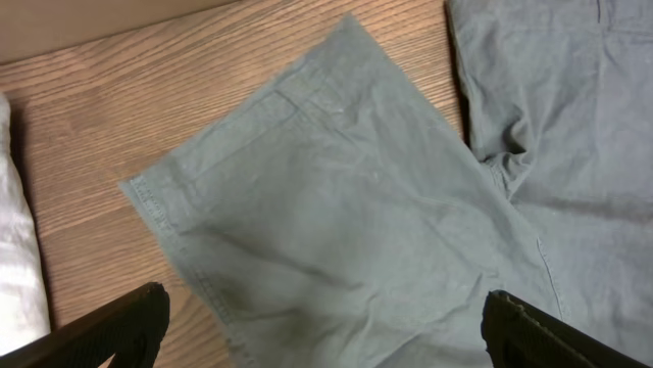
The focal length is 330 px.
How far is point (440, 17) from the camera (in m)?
0.34
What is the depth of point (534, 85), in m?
0.34
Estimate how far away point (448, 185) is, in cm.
32.8
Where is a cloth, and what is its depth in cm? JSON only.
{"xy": [339, 228], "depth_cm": 32.1}
